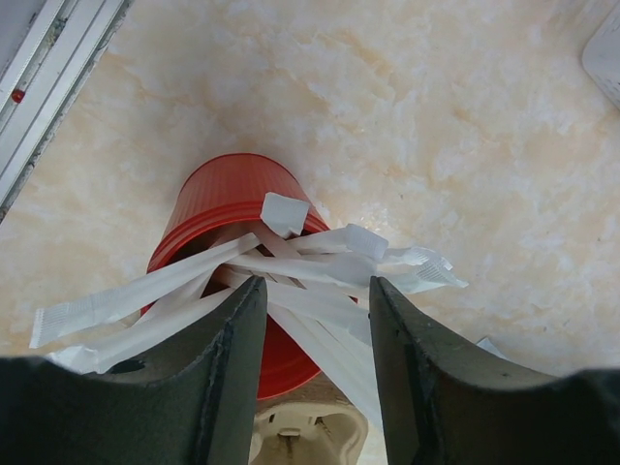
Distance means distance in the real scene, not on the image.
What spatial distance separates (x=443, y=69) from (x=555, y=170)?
0.491 ft

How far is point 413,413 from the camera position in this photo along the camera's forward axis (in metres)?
0.078

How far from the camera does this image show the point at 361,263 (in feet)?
0.510

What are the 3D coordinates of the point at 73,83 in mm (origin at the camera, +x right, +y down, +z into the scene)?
(-175, -110, 309)

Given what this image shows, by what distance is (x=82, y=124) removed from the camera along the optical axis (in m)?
0.300

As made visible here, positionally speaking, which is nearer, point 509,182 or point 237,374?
point 237,374

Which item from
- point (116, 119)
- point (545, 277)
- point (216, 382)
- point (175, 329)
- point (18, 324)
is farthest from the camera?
point (545, 277)

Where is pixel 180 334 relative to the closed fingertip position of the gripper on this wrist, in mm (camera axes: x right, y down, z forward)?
(-32, 4, -54)

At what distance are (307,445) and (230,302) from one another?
0.329 m

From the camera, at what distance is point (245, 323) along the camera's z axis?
0.105 meters

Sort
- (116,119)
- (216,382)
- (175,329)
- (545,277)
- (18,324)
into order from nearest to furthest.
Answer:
(216,382) → (175,329) → (116,119) → (18,324) → (545,277)

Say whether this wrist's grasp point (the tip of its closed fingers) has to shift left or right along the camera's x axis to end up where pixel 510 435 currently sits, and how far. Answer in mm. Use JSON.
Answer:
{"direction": "right", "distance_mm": 20}

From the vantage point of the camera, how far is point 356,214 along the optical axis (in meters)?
0.362

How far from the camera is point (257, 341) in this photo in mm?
122

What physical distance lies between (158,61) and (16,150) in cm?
13.6

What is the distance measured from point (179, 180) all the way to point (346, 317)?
0.695 feet

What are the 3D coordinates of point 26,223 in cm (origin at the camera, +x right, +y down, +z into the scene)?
(-21.3, -0.7, 31.6)

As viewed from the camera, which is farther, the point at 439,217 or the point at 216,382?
the point at 439,217

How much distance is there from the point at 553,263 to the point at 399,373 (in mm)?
398

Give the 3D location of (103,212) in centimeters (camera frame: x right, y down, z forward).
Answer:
(-15.9, -1.5, 32.3)

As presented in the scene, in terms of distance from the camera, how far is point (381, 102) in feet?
1.087

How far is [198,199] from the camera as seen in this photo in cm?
23.1

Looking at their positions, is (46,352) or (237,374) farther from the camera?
(46,352)

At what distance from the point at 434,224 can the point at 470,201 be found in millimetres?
39

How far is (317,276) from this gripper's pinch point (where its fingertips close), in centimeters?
2.3

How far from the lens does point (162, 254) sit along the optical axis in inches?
7.65

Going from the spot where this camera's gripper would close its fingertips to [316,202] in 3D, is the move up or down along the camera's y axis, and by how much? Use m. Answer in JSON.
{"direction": "up", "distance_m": 0.044}
